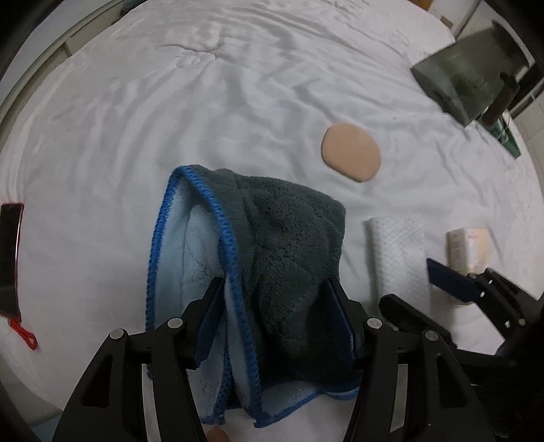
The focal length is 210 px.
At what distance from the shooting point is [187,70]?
0.524 feet

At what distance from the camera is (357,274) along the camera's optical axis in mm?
131

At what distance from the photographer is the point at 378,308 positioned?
12.9cm

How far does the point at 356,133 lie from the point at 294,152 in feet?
0.211

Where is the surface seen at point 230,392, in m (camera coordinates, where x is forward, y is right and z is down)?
(0.085, -0.021, 0.083)

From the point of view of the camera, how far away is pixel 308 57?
0.182 m

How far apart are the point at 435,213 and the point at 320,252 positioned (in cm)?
13.8

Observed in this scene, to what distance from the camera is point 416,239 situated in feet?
0.447

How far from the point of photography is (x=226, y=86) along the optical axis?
157 millimetres

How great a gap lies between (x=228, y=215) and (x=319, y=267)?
2.10 inches

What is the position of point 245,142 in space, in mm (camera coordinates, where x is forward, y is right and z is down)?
(144, -19, -66)

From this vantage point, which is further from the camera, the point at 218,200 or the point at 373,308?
the point at 373,308

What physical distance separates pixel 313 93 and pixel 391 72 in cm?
16.9

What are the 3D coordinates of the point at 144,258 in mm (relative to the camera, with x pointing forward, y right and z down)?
(117, -81, 17)

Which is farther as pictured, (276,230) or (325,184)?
(325,184)

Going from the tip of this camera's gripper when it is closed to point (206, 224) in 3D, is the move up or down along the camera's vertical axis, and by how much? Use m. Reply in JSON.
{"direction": "up", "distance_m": 0.039}

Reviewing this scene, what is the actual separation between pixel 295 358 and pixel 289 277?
0.043 metres

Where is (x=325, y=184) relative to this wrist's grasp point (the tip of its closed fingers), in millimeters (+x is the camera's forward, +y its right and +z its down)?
(13, 39, -69)

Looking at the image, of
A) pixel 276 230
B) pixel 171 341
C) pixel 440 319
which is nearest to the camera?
pixel 171 341

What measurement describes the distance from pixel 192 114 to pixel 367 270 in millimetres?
179

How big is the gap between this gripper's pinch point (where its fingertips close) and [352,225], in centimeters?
6.9

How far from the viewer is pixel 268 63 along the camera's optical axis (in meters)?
0.172

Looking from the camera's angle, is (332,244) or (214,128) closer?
(332,244)

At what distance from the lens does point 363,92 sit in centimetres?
17.6

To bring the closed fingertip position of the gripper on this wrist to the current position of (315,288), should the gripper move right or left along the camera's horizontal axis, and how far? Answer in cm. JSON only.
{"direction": "right", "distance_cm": 2.3}

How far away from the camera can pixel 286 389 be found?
0.098 metres

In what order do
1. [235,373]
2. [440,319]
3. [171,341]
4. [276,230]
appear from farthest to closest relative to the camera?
[440,319]
[276,230]
[235,373]
[171,341]
